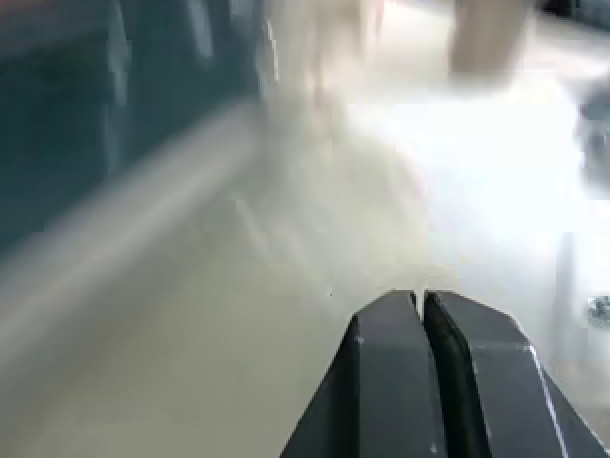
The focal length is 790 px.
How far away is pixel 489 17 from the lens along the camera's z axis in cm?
54.0

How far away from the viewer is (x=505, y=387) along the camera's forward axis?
0.069m

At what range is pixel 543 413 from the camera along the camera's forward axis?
67 millimetres

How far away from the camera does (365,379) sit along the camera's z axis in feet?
0.231

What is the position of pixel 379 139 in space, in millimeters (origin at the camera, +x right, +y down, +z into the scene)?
(40, -49, 427)

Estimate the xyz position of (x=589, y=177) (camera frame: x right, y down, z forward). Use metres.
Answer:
(0.157, -0.029, 0.426)

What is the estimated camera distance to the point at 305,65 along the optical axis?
0.402 metres

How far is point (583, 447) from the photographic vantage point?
66 mm

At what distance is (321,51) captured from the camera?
1.296 feet

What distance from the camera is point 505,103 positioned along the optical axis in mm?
508

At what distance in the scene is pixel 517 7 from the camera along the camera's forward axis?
21.29 inches

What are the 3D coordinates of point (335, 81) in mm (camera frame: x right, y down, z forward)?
(19, -90, 484)
